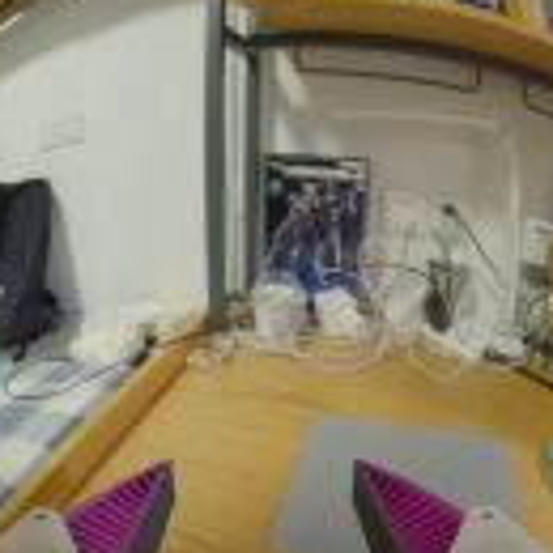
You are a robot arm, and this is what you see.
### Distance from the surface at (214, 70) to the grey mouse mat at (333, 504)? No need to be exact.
Around 23 inches, point to point.

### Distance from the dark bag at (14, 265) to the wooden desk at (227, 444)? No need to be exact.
Around 35 inches, point to point.

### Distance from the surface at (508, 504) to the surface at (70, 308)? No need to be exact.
Around 47 inches, point to point.

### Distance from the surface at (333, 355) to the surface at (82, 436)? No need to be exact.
Around 16 inches, point to point.

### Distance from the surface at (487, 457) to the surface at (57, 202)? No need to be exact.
Around 45 inches, point to point.

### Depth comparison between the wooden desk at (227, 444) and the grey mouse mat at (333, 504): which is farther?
The wooden desk, by depth.

